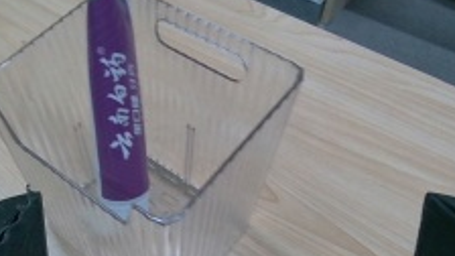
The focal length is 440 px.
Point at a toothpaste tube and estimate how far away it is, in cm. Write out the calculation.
Position in the image: (116, 102)
Edges: (89, 81), (136, 77)
Apparent size = sqrt((136 - 89)^2 + (81 - 77)^2) = 47 px
True size ≈ 2.2 cm
Distance from the camera = focal length * true size / apparent size = 440 * 2.2 / 47 = 20.6 cm
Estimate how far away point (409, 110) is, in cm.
33.6
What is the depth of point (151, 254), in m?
0.180
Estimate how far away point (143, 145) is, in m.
0.232
